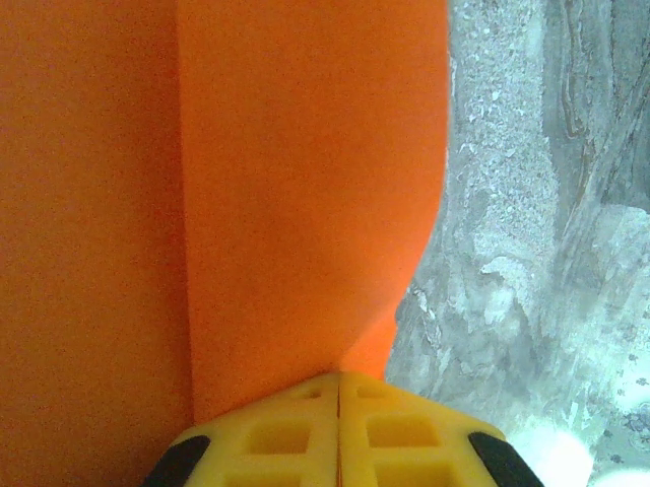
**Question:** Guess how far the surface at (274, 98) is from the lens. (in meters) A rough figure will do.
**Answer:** 0.06 m

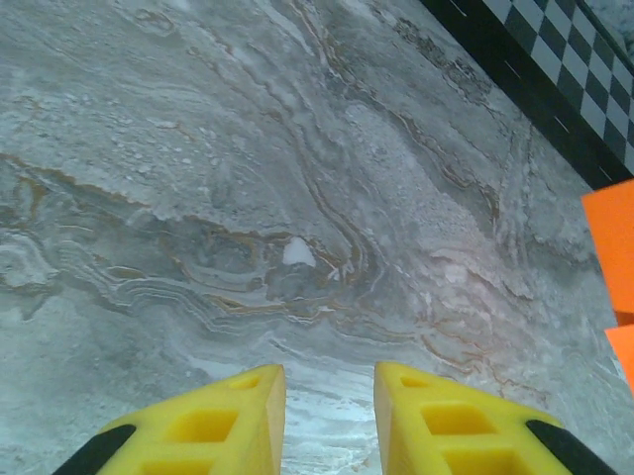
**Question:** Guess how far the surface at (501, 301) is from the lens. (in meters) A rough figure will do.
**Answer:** 0.32 m

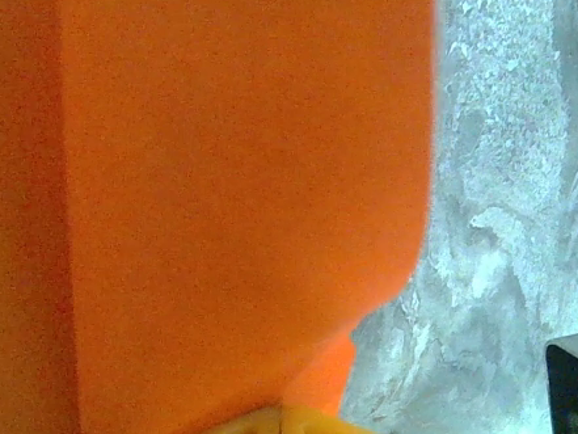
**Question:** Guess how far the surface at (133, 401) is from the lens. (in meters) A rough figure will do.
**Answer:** 0.07 m

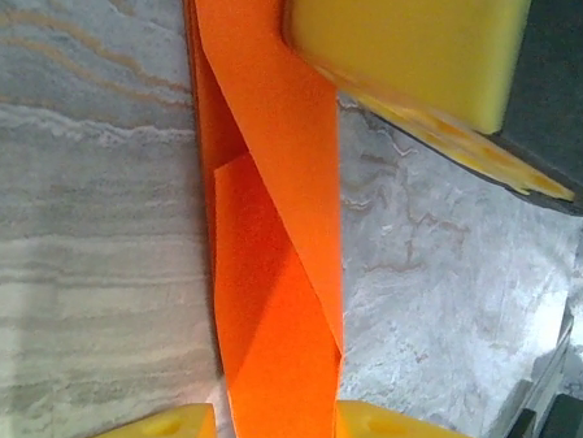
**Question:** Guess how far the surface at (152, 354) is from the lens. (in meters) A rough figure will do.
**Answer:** 0.08 m

